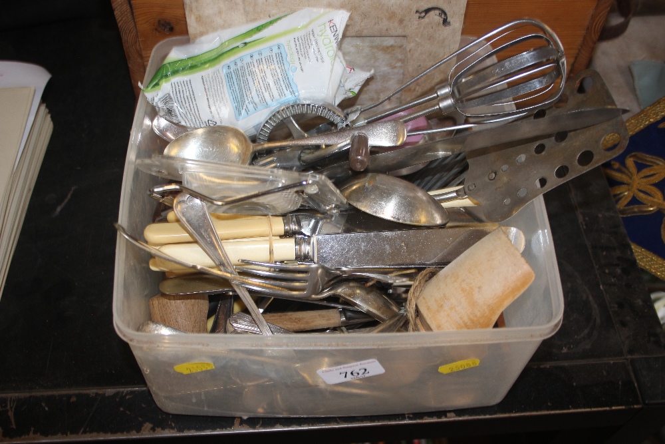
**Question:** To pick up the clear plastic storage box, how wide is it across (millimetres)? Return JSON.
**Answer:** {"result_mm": 256}

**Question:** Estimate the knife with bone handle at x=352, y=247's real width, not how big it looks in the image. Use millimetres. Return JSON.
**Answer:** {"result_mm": 20}

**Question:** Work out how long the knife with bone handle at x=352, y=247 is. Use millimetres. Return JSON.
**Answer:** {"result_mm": 227}

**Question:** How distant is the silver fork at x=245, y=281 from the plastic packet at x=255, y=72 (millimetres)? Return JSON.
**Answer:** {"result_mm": 158}

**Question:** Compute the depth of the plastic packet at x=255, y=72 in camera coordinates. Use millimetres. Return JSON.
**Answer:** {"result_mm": 603}

